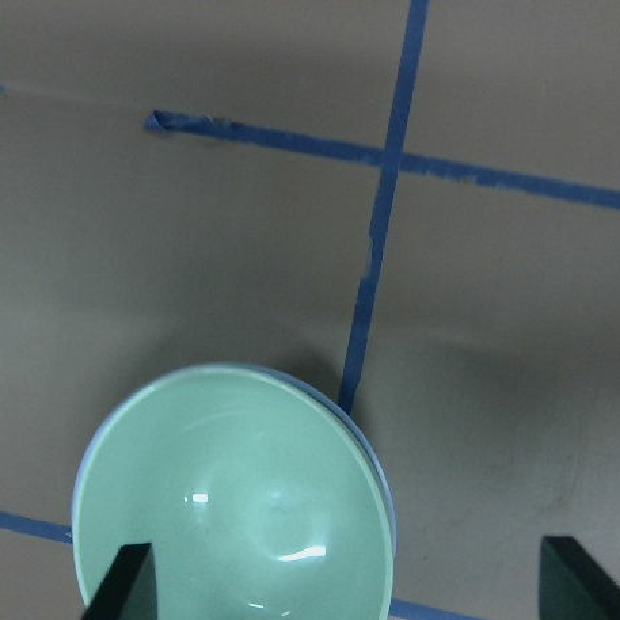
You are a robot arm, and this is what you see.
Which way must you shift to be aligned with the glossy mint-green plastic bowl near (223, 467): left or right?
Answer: It's left for the glossy mint-green plastic bowl near (223, 467).
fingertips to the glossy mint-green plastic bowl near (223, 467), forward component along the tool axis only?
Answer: Approx. 7.4 inches.
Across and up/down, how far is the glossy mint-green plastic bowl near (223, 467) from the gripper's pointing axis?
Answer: To line the gripper up with the glossy mint-green plastic bowl near (223, 467) in its own frame, it should move 2.1 inches to the left and 1.6 inches down.
